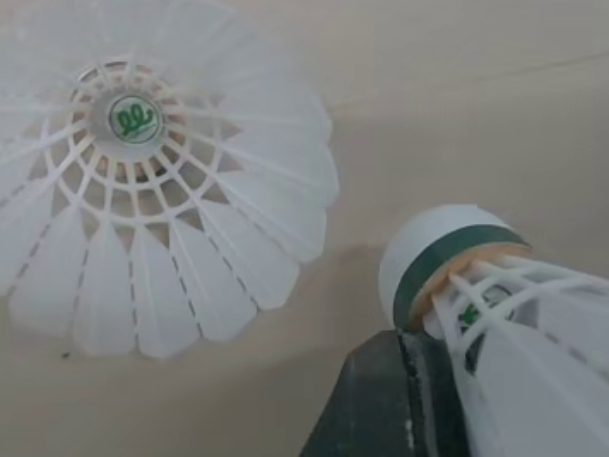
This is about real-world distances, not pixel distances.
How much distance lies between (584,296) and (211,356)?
0.204ft

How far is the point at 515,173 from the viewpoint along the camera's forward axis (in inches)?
5.64

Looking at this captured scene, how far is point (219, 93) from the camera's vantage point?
142mm

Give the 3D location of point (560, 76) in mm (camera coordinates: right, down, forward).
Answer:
(66, -39, 172)

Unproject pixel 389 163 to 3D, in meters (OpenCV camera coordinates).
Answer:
(0.019, -0.015, 0.153)

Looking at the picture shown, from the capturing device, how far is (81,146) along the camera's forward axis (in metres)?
0.135

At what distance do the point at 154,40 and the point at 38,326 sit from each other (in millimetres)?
61

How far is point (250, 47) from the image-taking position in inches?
5.69

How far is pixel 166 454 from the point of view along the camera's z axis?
0.101m

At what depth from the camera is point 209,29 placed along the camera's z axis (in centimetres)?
14.2

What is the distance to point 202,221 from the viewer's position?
135 mm

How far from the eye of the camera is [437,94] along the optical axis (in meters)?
0.175

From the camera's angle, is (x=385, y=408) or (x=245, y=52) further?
(x=245, y=52)

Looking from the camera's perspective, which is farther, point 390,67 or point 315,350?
point 390,67

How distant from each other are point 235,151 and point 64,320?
4.5cm

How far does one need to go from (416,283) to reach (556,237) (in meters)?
0.037

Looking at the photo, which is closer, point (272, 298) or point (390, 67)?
point (272, 298)
